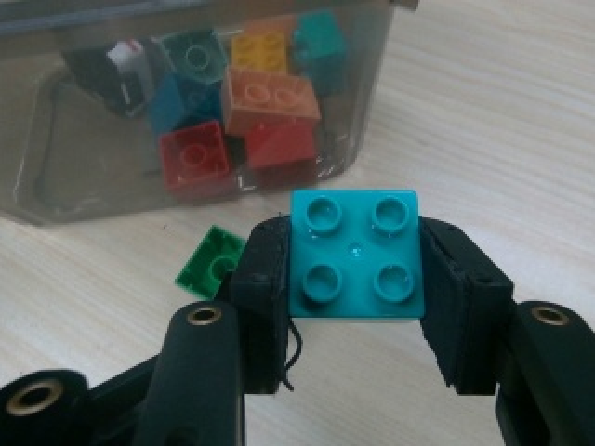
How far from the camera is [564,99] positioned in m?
0.231

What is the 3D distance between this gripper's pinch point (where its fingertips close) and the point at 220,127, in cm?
8.0

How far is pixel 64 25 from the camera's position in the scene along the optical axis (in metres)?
0.099

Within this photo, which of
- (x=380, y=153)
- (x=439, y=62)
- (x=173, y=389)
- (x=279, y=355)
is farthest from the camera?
(x=439, y=62)

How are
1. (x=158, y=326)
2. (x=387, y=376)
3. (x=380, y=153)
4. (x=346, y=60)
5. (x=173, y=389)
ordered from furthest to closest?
(x=380, y=153), (x=158, y=326), (x=387, y=376), (x=346, y=60), (x=173, y=389)

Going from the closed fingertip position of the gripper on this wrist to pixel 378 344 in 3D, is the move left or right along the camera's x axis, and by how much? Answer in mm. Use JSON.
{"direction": "right", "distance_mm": 22}

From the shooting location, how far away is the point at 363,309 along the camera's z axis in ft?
0.297

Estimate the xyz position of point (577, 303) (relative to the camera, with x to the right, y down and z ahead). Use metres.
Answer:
(0.131, 0.038, 0.181)

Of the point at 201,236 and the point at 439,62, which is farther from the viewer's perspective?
the point at 439,62

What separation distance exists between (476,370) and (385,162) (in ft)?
0.530

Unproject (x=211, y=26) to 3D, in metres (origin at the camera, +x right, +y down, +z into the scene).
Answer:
(-0.022, -0.050, 0.103)

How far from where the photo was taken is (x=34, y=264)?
0.714 ft

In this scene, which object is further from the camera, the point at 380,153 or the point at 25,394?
the point at 380,153

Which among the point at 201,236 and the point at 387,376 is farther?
the point at 201,236

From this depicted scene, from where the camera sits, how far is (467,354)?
7.4 centimetres

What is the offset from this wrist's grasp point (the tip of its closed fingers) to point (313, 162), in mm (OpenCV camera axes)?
(-7, -38, 87)

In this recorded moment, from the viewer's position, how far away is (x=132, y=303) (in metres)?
0.203

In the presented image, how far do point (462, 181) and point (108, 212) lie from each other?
7.45 inches

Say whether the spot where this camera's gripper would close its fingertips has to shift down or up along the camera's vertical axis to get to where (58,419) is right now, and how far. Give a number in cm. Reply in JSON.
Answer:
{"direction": "down", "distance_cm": 1.7}

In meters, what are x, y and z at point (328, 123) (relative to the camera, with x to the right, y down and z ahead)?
(0.013, -0.042, 0.170)

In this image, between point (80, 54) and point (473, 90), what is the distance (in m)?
0.212

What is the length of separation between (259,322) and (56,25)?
86 mm

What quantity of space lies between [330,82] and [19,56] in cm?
9.2

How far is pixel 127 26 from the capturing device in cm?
10.0

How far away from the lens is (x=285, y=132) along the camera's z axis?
0.556ft

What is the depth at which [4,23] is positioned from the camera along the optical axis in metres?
0.100
